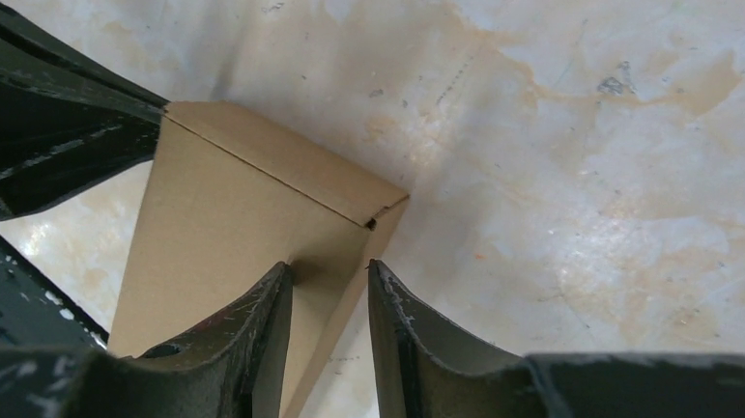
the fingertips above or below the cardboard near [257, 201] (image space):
below
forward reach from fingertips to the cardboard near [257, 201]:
1.8cm
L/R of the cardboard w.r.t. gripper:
left
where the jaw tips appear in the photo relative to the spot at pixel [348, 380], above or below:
above
